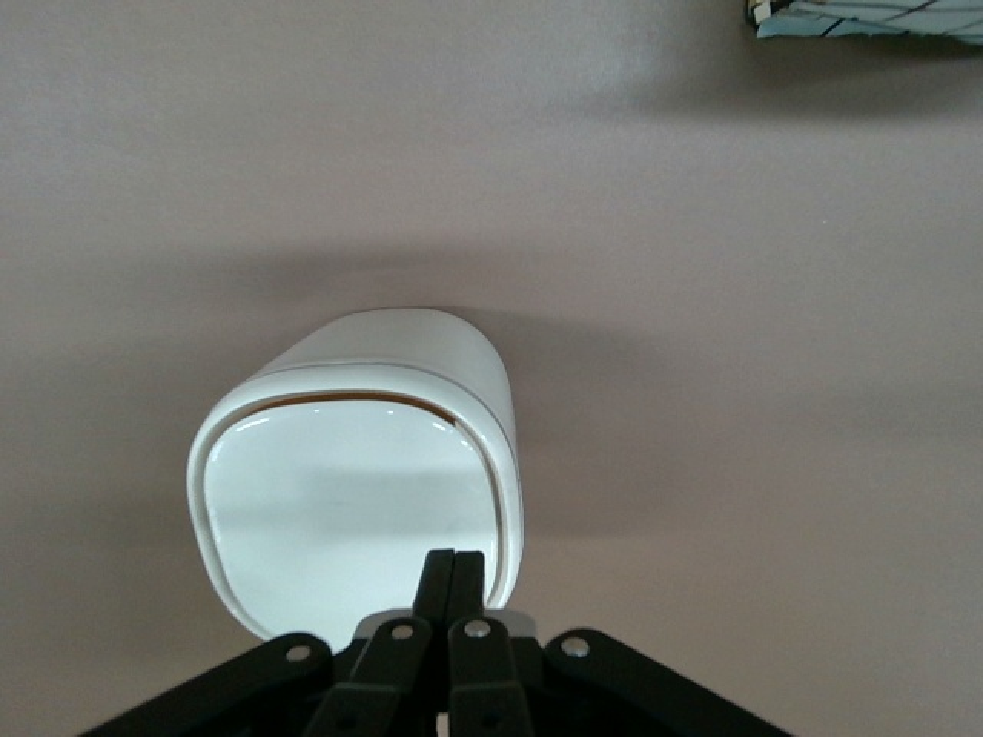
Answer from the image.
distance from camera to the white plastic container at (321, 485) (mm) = 217
